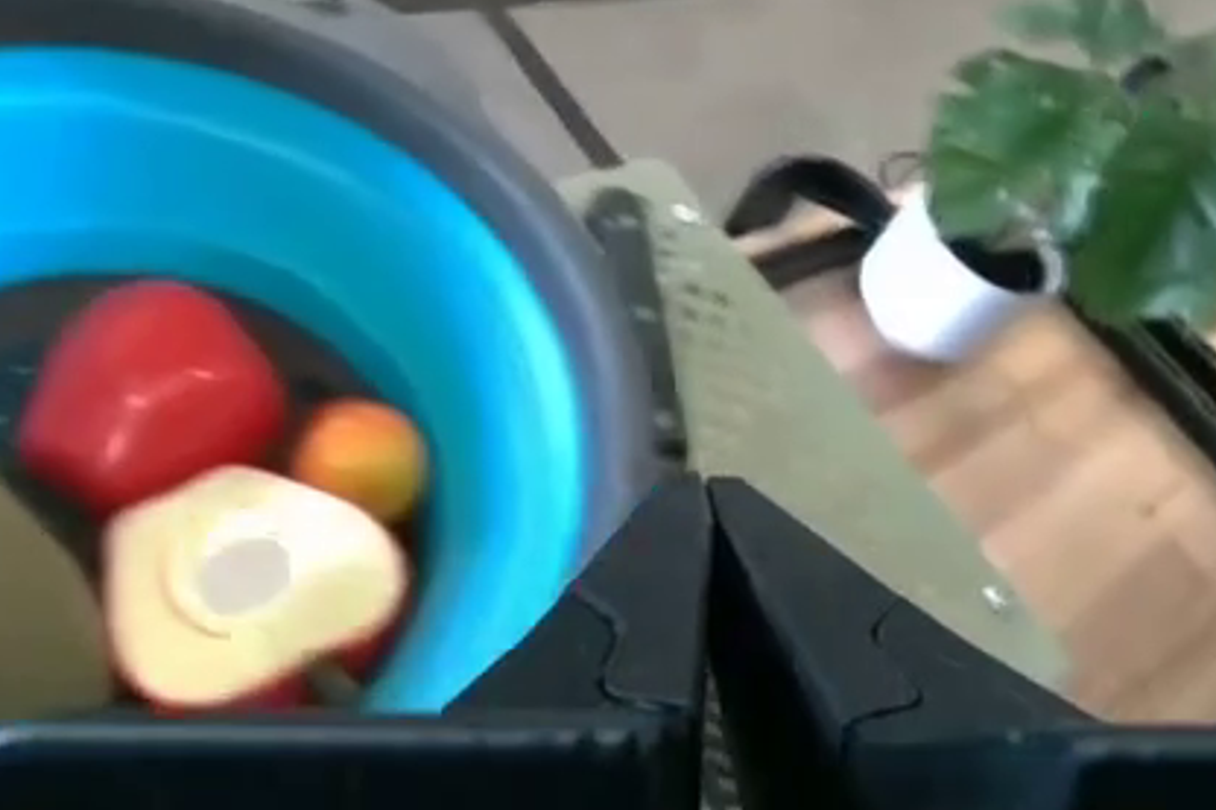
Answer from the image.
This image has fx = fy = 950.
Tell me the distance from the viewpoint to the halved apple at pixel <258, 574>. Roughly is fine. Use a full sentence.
The camera depth at the halved apple at pixel <258, 574> is 19 cm.

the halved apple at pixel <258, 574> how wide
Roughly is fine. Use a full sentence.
The true width of the halved apple at pixel <258, 574> is 5 cm.

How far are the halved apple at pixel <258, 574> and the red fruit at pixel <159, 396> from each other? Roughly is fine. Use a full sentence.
The straight-line distance between the halved apple at pixel <258, 574> and the red fruit at pixel <159, 396> is 6 cm.

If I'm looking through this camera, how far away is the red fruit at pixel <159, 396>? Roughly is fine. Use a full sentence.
Along the camera's viewing axis, the red fruit at pixel <159, 396> is 22 cm out.

